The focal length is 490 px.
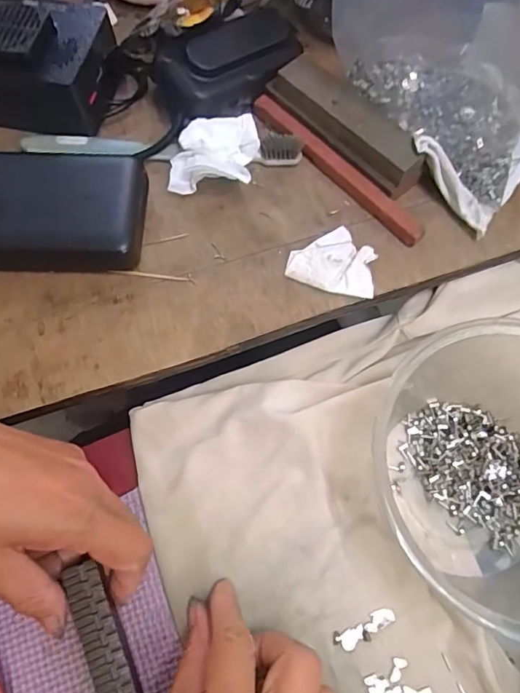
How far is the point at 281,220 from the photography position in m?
0.319

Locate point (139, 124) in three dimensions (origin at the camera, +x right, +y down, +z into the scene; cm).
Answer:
(-8.5, -15.6, 34.5)

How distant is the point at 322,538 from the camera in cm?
27.1

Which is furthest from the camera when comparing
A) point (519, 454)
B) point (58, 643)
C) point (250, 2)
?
point (250, 2)

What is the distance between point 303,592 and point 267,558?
25mm

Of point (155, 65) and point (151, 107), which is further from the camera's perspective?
point (151, 107)

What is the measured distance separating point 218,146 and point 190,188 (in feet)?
0.102

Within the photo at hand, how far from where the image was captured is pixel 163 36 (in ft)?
1.023

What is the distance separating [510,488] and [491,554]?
0.129 ft

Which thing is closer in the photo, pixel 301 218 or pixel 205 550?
pixel 205 550

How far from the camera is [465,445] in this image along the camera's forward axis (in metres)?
0.298

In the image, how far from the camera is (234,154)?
1.038ft

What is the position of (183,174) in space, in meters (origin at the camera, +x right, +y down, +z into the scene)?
(-0.048, -0.109, 0.310)

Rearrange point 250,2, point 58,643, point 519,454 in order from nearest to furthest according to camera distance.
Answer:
point 58,643
point 519,454
point 250,2

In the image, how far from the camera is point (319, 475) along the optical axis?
0.278 metres

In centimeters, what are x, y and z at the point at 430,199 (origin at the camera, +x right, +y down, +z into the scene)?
(11.3, -9.7, 32.5)

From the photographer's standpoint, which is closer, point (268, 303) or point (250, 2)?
point (268, 303)

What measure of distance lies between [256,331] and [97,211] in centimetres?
11.8

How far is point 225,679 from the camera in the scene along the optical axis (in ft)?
0.657

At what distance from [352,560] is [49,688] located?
169mm

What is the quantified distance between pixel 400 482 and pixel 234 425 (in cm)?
10.5

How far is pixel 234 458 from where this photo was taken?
28.4 centimetres

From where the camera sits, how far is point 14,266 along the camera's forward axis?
0.297 metres
